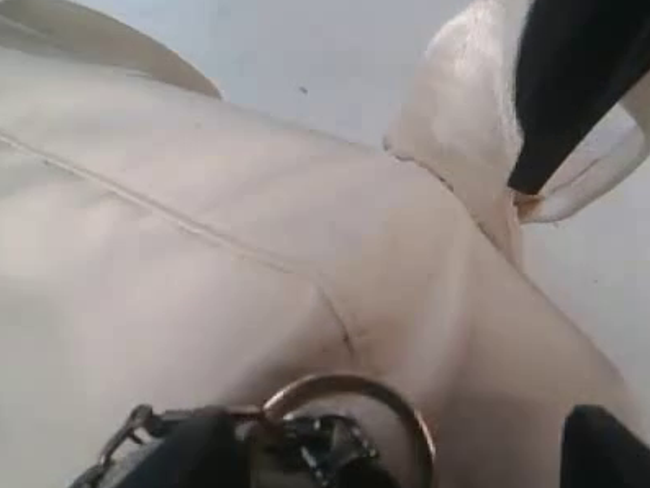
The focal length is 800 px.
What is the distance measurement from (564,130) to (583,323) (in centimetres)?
21.8

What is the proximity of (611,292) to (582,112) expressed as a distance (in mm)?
229

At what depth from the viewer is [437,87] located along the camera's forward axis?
159 mm

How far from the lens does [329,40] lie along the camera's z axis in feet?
1.758

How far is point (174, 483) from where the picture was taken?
93 mm

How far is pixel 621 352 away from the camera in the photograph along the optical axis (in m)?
0.340

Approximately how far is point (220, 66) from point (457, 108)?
0.396 metres

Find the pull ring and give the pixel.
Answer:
(347, 380)

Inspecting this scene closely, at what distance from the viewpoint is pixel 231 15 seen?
575 millimetres

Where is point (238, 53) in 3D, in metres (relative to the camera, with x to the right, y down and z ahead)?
(-0.057, -0.126, 0.540)

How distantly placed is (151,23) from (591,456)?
53.8 centimetres

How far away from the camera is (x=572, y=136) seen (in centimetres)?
15.6

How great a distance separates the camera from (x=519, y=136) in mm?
150

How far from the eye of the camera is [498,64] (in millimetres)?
148

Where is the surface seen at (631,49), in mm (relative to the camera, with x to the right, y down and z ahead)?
(57, -36, 148)
